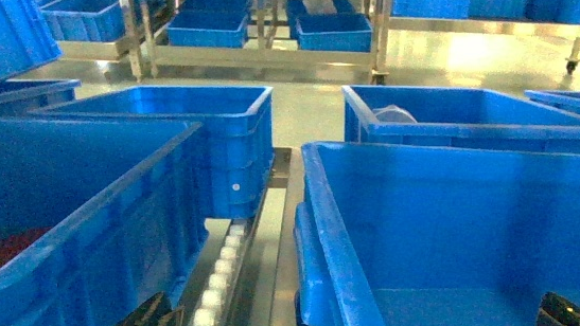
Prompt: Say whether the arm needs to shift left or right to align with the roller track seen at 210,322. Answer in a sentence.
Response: The lateral correction needed for the roller track seen at 210,322 is to the left.

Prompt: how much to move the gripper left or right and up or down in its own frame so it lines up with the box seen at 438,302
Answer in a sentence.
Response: It's 4.7 inches right and 9.5 inches down in the gripper's frame.

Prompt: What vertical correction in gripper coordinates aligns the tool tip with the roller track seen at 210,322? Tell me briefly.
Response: Go 10.4 inches down.

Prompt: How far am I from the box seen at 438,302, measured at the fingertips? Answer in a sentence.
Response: The separation between the fingertips and the box seen at 438,302 measures 14.9 inches.

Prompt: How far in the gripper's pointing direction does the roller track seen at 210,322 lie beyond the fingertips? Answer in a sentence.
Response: The forward offset of the roller track seen at 210,322 from the gripper's fingertips along the approach axis is 10.4 inches.

